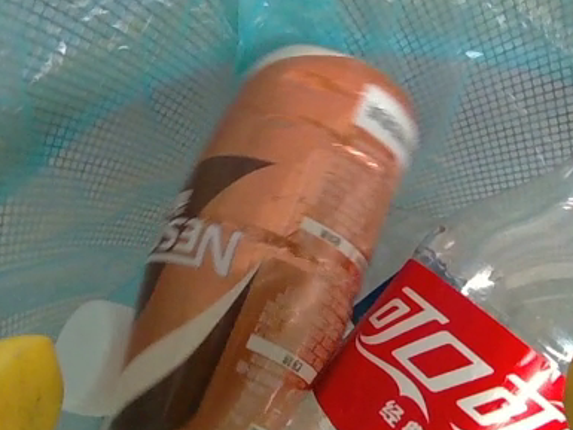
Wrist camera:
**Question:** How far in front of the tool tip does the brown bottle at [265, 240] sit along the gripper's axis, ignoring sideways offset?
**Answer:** 0.056 m.

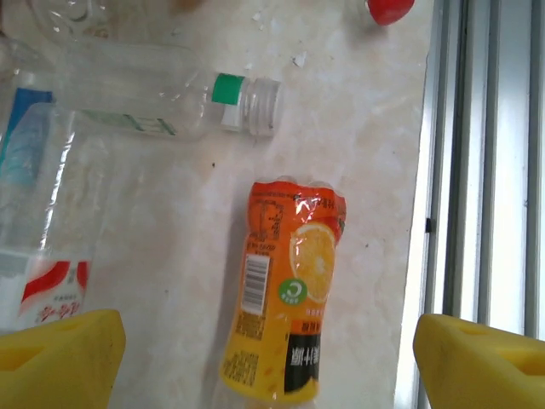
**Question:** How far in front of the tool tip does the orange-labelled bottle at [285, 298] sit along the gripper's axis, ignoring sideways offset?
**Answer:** 0.077 m.

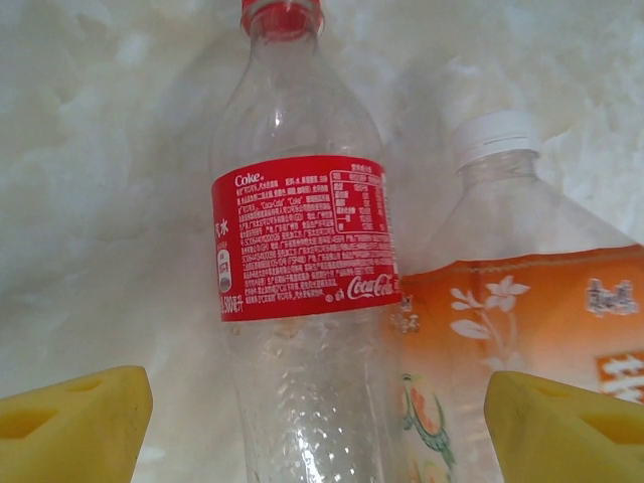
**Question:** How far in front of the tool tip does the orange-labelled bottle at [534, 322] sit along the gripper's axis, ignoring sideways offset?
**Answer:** 0.017 m.

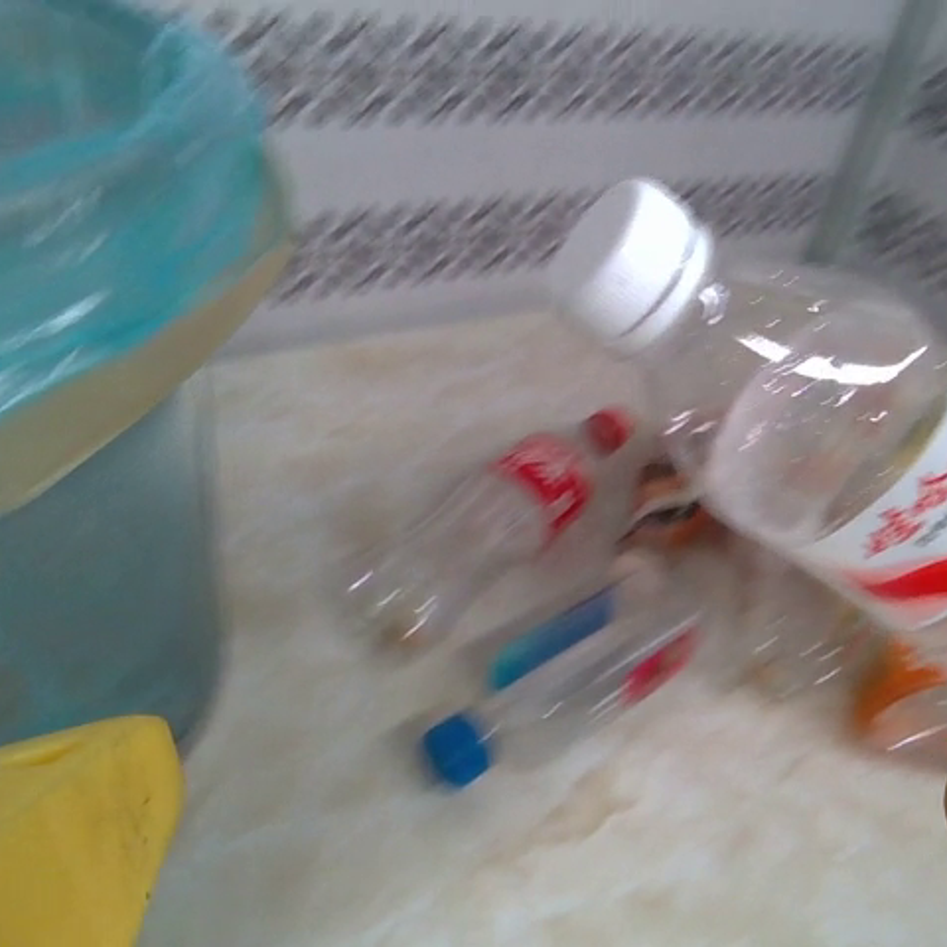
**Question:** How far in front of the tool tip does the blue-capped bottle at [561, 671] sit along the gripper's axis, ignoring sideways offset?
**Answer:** 0.272 m.

